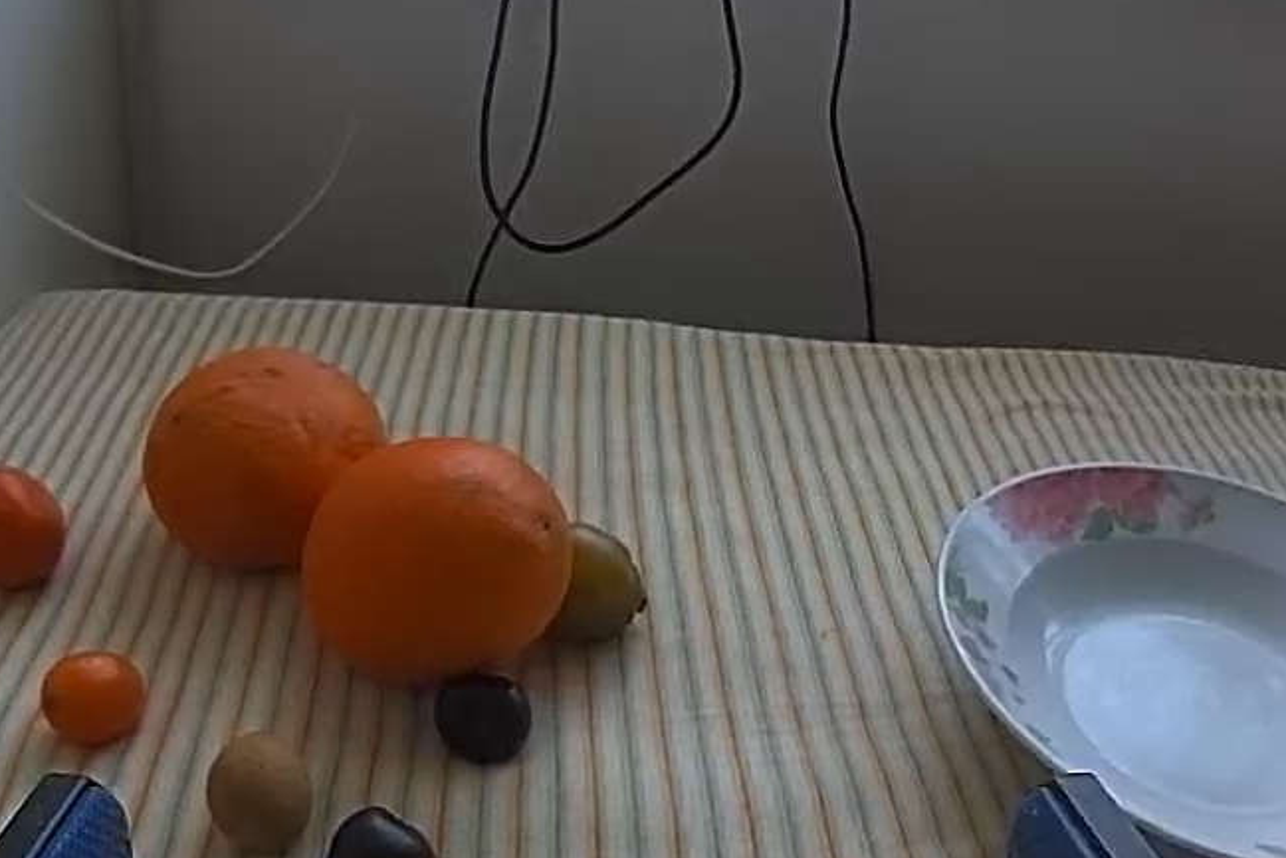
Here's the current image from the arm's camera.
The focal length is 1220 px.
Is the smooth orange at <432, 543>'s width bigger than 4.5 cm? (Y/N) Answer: Y.
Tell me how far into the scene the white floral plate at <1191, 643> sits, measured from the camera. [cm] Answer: 33.7 cm.
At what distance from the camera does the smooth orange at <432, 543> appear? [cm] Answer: 29.3 cm.
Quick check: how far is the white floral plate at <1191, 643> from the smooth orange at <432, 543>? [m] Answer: 0.231 m.
